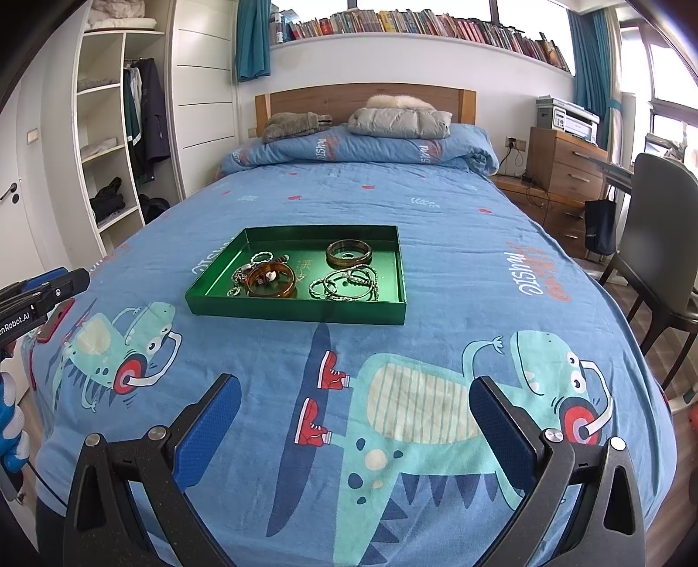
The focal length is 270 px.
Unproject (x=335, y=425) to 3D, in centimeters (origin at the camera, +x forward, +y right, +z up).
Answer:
(22.6, -1.8, -11.6)

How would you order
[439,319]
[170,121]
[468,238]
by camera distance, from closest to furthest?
[439,319] → [468,238] → [170,121]

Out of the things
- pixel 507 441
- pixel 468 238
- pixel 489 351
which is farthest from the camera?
pixel 468 238

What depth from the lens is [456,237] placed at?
530 millimetres

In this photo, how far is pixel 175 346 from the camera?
302mm

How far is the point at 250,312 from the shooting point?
330 mm

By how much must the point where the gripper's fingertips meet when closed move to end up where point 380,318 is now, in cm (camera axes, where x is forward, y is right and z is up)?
(18.7, 2.9, 1.2)

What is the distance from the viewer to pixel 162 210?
4.402 feet

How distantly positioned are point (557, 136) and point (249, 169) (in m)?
1.90

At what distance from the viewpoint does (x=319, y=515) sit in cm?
16.2

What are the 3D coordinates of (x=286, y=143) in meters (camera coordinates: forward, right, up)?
(1.298, -0.387, 0.867)

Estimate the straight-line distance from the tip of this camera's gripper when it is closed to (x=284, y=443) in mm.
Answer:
140

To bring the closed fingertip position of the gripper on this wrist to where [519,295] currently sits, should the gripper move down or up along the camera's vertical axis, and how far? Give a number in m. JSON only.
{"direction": "up", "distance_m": 0.041}

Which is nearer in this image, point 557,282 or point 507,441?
point 507,441

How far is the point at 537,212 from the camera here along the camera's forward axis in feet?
4.48

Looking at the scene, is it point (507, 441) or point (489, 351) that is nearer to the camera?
point (507, 441)

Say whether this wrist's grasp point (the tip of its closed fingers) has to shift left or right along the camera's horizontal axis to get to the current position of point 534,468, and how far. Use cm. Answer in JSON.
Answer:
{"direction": "right", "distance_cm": 5.0}

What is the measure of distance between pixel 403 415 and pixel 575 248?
201.5 cm

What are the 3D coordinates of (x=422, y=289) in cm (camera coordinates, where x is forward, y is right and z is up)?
(37.8, 9.6, 1.1)

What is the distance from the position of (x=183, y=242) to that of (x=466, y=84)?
1.93 meters

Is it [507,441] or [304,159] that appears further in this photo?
[304,159]

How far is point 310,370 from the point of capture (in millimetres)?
273

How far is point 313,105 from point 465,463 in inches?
80.73

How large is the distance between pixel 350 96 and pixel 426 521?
6.666ft

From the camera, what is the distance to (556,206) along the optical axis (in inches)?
51.40

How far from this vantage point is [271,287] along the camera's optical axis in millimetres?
387

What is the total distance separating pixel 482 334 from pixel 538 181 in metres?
1.76
